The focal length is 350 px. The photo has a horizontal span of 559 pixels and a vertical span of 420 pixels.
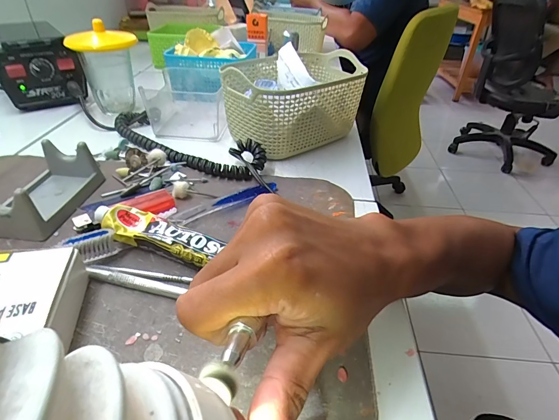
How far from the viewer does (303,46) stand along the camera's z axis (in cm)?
74.3

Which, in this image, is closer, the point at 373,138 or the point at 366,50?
the point at 366,50

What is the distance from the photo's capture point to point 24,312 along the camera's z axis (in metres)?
0.183

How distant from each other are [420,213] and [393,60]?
92.5 centimetres

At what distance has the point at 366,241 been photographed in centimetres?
19.2

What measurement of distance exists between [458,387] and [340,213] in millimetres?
956

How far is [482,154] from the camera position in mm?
2030

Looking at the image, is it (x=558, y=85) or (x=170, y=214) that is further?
(x=558, y=85)

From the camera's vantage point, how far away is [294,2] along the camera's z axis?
1.199 m

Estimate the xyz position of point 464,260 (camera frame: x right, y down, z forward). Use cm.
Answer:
(15.3, 4.2, 28.5)

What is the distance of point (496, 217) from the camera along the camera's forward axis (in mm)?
1664

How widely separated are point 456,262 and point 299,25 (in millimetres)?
618

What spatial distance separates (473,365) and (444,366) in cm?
8.9

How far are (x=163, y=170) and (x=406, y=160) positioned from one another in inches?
57.57

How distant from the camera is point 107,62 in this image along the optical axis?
478mm

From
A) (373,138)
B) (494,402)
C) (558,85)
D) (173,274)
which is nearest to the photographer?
(173,274)

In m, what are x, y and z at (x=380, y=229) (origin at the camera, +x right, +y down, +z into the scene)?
(0.063, 0.012, 0.215)

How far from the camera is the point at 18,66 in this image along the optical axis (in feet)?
1.487

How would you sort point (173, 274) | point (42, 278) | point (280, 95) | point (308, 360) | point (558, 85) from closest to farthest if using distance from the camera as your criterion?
point (308, 360) → point (42, 278) → point (173, 274) → point (280, 95) → point (558, 85)

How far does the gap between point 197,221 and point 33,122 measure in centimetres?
37.3

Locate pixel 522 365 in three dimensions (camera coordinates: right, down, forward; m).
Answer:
(0.715, 0.455, 1.016)

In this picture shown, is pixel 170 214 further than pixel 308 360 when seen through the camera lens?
Yes

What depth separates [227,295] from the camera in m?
0.142
